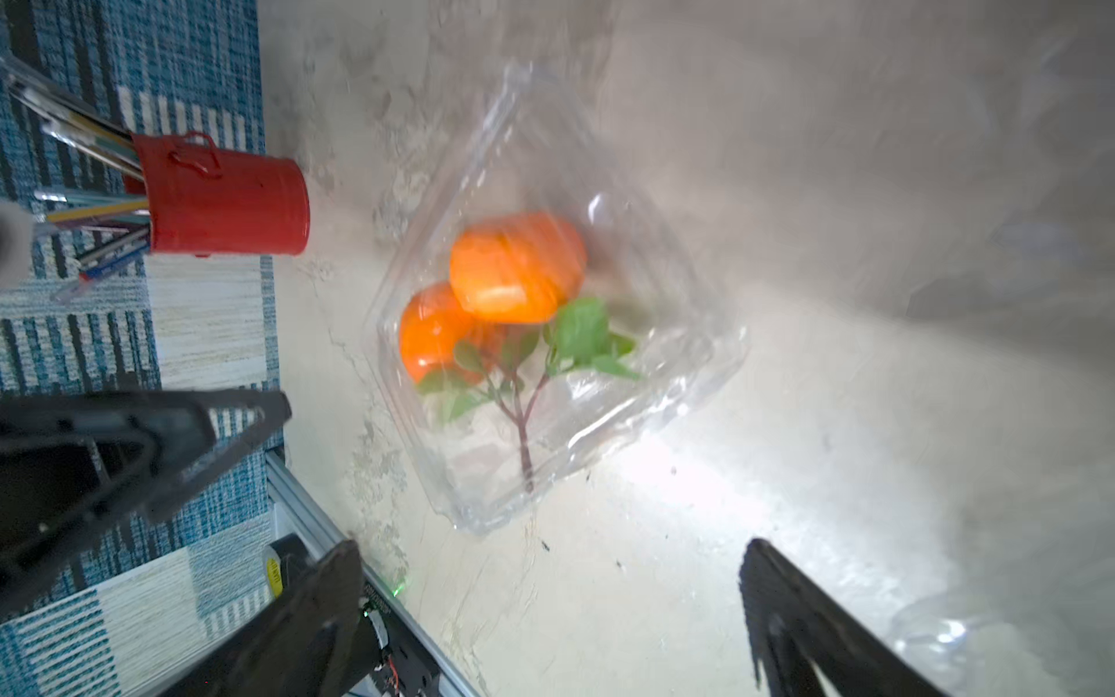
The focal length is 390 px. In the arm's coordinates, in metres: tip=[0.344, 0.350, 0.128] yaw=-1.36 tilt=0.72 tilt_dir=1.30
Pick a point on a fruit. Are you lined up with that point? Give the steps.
Fruit: pixel (517, 257)
Where the gripper would land if lowered straight down: (703, 429)
Gap right in the image ≈ -0.072 m
Gap up in the image ≈ 0.074 m
Image right, in the arm's axes = (cos(yaw), sin(yaw)) = (cos(-1.36), sin(-1.36)) = (0.209, -0.978)
Image up, in the arm's axes = (-sin(yaw), cos(yaw)) = (0.978, 0.209)
Move = gap right × image right + gap up × image up = -0.072 × (0.209, -0.978) + 0.074 × (0.978, 0.209) = (0.057, 0.086) m
Target = tip + move = (0.344, 0.350) + (0.057, 0.086) = (0.401, 0.436) m
Length of the move = √(0.057² + 0.086²) = 0.103 m
Lined up (within 0.02 m)? 0.103 ≥ 0.02, so no
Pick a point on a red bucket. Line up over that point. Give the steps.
Red bucket: pixel (226, 199)
Where the gripper would land if lowered straight down: (703, 429)
Gap right in the image ≈ -0.393 m
Gap up in the image ≈ 0.129 m
Image right, in the arm's axes = (cos(yaw), sin(yaw)) = (cos(-1.36), sin(-1.36)) = (0.209, -0.978)
Image up, in the arm's axes = (-sin(yaw), cos(yaw)) = (0.978, 0.209)
Move = gap right × image right + gap up × image up = -0.393 × (0.209, -0.978) + 0.129 × (0.978, 0.209) = (0.044, 0.411) m
Target = tip + move = (0.344, 0.350) + (0.044, 0.411) = (0.388, 0.761) m
Length of the move = √(0.044² + 0.411²) = 0.413 m
Lined up to begin with (within 0.02 m)? 0.413 ≥ 0.02, so no
